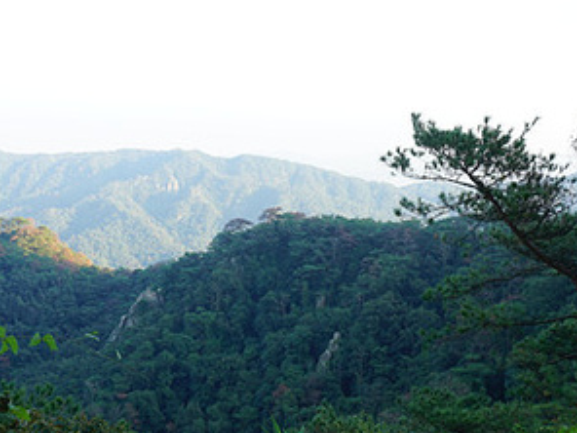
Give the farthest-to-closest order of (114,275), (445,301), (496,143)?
(114,275) > (445,301) > (496,143)

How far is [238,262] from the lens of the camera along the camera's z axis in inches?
1991

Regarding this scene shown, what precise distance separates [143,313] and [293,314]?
10781 millimetres

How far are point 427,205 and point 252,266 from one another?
39.7 m

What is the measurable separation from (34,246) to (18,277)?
6024 mm

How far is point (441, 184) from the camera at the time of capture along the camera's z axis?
1117cm

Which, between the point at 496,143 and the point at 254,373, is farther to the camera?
the point at 254,373

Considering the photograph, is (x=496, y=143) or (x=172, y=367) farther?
(x=172, y=367)

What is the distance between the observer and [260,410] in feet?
117

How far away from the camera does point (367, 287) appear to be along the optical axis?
42.3 m

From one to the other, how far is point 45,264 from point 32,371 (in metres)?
20.1

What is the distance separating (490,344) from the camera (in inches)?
1243

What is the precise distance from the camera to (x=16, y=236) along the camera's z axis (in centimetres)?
6271

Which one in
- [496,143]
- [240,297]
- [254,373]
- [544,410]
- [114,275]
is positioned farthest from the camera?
[114,275]

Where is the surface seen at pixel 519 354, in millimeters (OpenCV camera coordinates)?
(4423, 2591, 13910)

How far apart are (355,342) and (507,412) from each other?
2313 cm

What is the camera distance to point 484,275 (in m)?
12.0

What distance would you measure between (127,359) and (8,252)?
2414 cm

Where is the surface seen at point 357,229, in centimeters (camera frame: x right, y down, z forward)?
(495, 79, 5130)

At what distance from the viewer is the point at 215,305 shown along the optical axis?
1845 inches

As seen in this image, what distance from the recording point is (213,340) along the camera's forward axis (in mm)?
43018

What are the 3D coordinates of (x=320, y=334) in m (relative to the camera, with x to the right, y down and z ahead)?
(1.81, 6.53, 40.87)

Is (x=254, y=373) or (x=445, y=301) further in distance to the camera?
(x=254, y=373)
